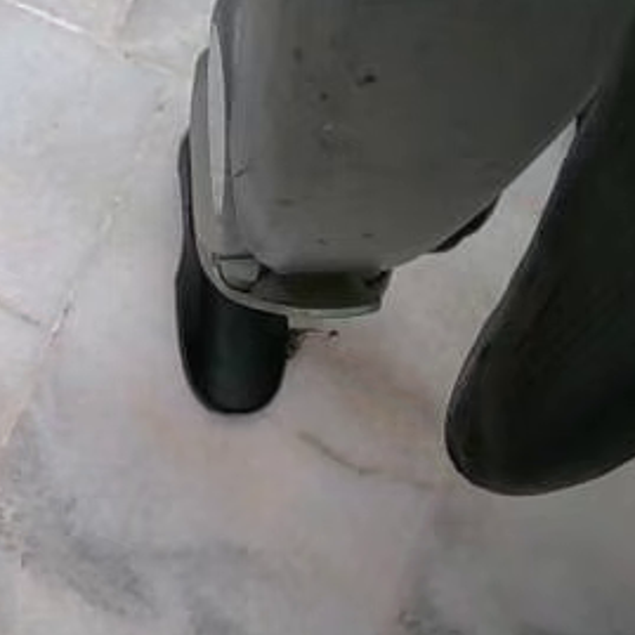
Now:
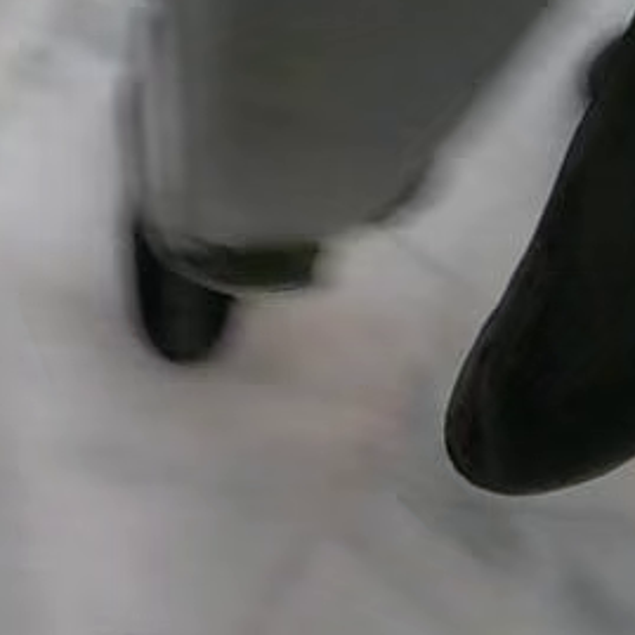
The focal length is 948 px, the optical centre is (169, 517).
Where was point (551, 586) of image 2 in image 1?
[179, 630]
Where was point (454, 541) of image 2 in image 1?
[77, 593]
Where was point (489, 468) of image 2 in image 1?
on the gripper
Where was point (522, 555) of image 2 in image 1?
[147, 602]
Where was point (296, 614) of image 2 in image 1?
out of view
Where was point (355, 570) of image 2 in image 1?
out of view
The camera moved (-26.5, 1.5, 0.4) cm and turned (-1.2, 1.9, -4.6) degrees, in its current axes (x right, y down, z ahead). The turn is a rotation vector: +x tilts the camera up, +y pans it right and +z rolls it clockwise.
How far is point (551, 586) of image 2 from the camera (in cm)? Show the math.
Same point in image 1: (179, 630)
Lens distortion: small
With the camera's turn undone = (179, 630) rotated by (1.2, -1.9, 4.6) degrees = (139, 609)
Shift in x = 139 - 551 = -412 px
Pixels from centre = 139 - 169 = -30 px
Depth = (focal length · move right - pixels from centre · move ahead) / shift = (948 · (-26.5) - (-30) · 0.4) / (-412) = (-25122 - (-12)) / (-412) = -25110 / (-412) = 60.9 cm
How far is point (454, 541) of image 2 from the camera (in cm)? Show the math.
Same point in image 1: (77, 593)
Lens distortion: small
With the camera's turn undone = (77, 593) rotated by (1.2, -1.9, 4.6) degrees = (40, 564)
Shift in x = 40 - 454 = -414 px
Pixels from centre = 40 - 169 = -129 px
Depth = (focal length · move right - pixels from centre · move ahead) / shift = (948 · (-26.5) - (-129) · 0.4) / (-414) = (-25122 - (-51.6)) / (-414) = -25070.4 / (-414) = 60.6 cm
